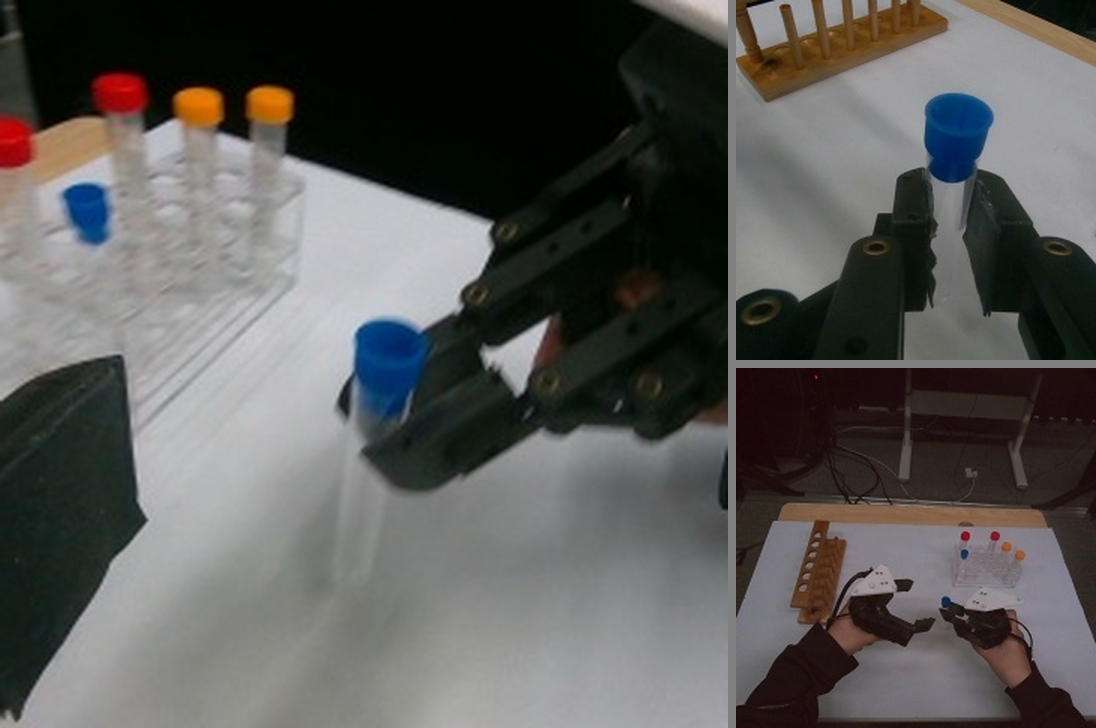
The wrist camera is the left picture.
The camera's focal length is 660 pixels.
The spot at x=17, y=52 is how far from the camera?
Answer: 223.8cm
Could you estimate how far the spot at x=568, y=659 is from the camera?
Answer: 25.5cm
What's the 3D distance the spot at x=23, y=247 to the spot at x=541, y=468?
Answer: 25.9cm
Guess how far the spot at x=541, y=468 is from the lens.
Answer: 32.8cm
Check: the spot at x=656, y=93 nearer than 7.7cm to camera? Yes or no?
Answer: no
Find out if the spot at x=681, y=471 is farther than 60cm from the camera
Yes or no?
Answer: no
